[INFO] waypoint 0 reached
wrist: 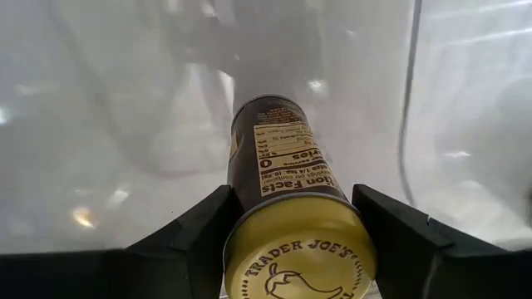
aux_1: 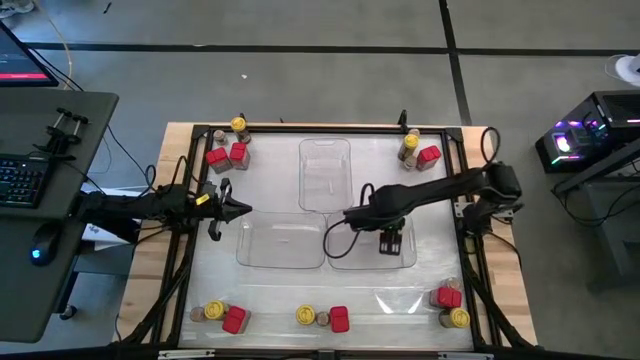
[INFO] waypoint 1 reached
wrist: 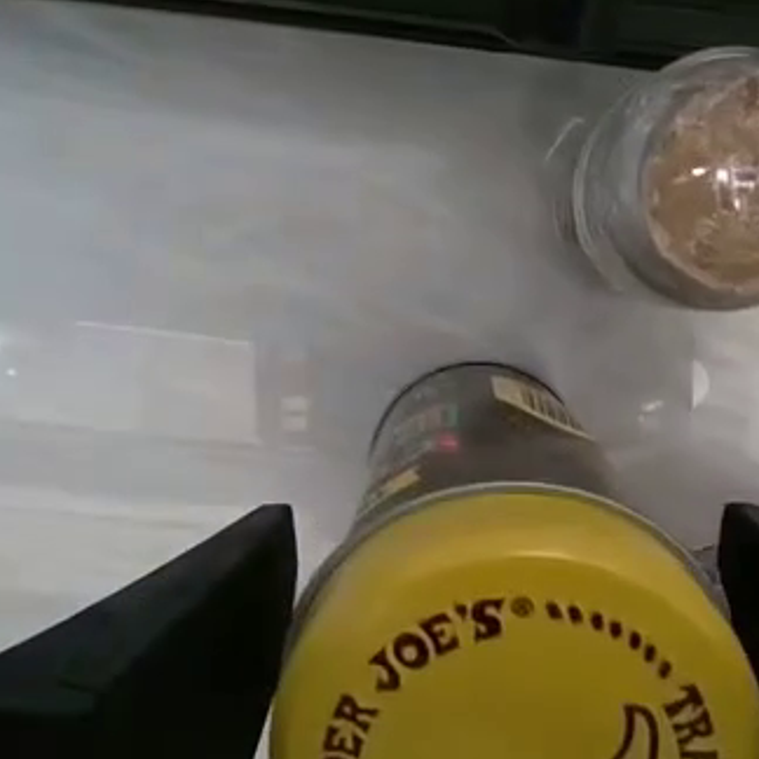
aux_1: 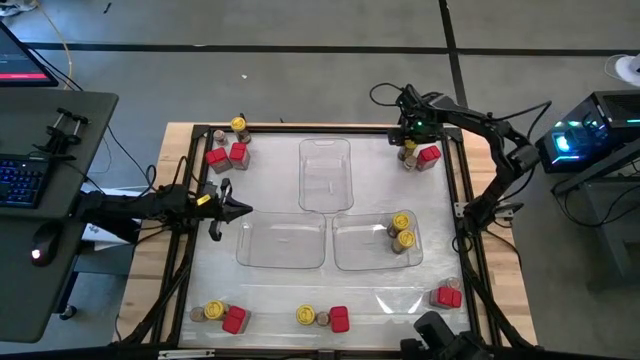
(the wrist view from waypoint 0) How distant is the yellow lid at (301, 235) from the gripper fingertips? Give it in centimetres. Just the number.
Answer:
3.8
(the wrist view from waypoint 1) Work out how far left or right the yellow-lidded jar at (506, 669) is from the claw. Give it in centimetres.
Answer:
left 0.4
